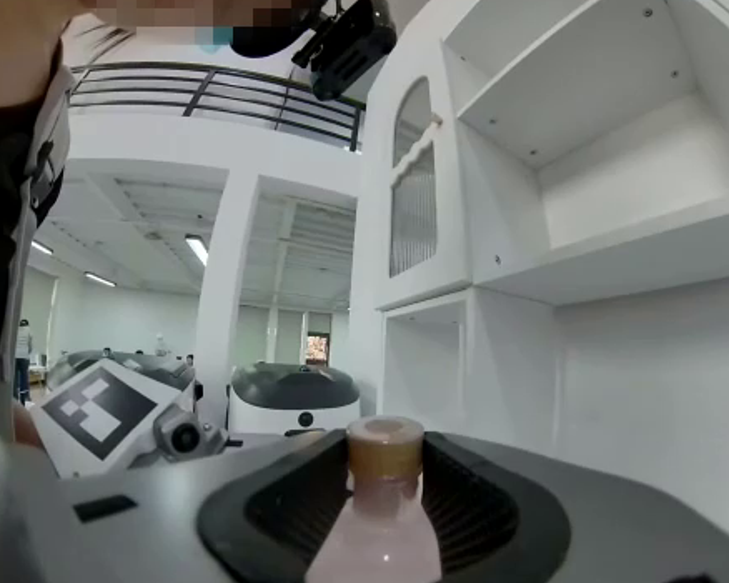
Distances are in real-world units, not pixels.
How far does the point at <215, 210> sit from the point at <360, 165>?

1.725 m.

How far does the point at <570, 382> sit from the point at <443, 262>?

0.344 m.

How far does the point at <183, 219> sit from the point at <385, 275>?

3.195 m.

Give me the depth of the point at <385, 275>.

0.565 m.

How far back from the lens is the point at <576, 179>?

0.389 m.

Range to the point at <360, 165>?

2.056 m.

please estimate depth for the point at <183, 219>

2.696 m.

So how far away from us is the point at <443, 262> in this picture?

0.370 m.

